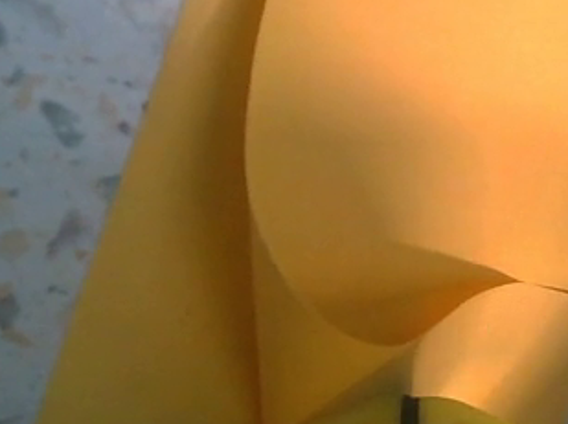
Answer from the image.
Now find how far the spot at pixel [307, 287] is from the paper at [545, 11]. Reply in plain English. The distance from the paper at [545, 11] to the spot at pixel [307, 287] is 42 millimeters.
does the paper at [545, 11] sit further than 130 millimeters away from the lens no
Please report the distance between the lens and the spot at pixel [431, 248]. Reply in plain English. The spot at pixel [431, 248] is at a depth of 84 millimeters.
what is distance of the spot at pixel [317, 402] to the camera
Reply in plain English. Looking through the camera, the spot at pixel [317, 402] is about 82 millimeters away.
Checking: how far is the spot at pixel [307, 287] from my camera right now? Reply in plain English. The distance between the lens and the spot at pixel [307, 287] is 74 millimeters.
